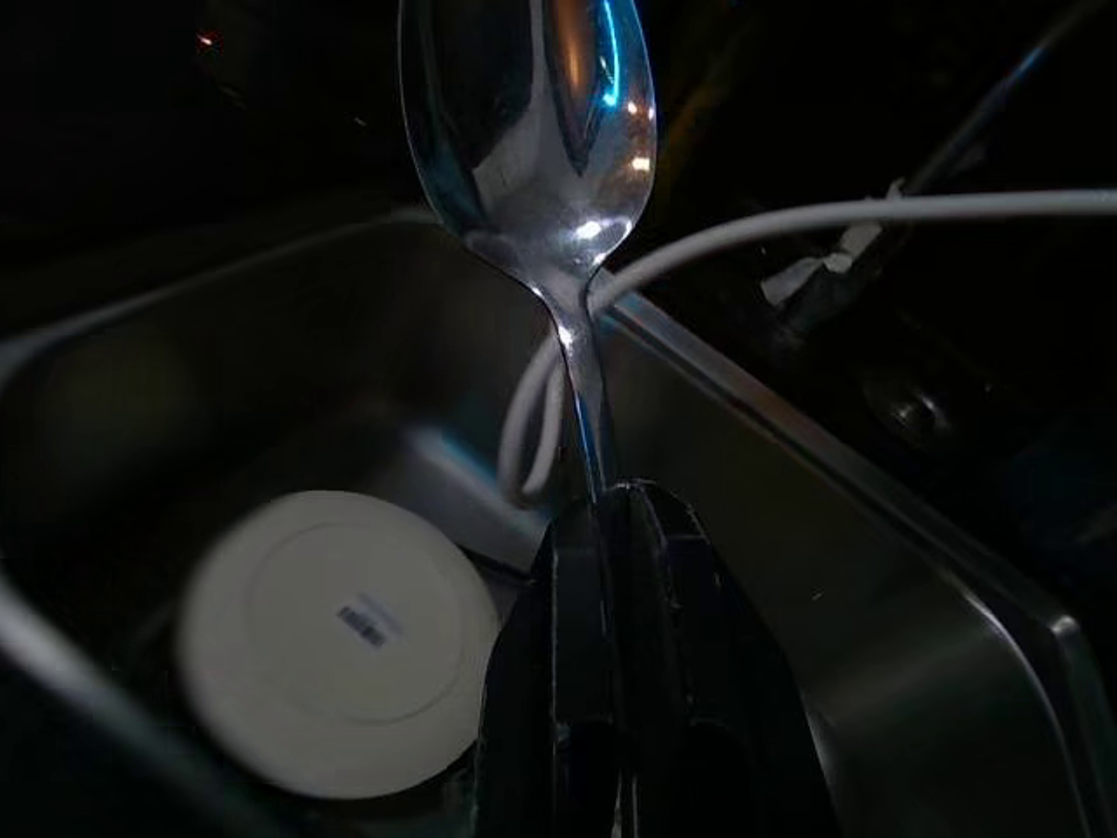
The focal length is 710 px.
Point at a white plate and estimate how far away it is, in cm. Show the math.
Location: (334, 636)
Edges: (299, 794), (368, 496)
Size in pixels = sqrt((368 - 299)^2 + (794 - 496)^2) = 306 px
True size ≈ 20.0 cm
Distance from the camera = focal length * true size / size in pixels = 710 * 20.0 / 306 = 46.4 cm
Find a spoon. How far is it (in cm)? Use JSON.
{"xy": [533, 123], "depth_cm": 13.4}
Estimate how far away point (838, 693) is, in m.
0.467
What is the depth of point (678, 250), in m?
0.391
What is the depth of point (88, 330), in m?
0.302
